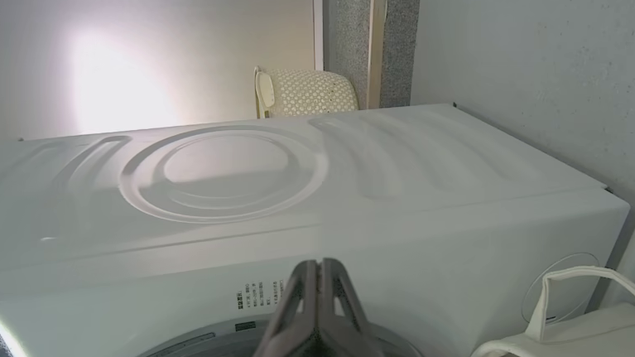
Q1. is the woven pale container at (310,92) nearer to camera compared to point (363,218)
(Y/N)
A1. N

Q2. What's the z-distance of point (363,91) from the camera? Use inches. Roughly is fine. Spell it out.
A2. forty-two inches

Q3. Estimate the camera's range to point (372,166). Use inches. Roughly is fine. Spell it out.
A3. twenty-two inches

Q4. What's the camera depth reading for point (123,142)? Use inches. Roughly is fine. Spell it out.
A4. twenty-four inches

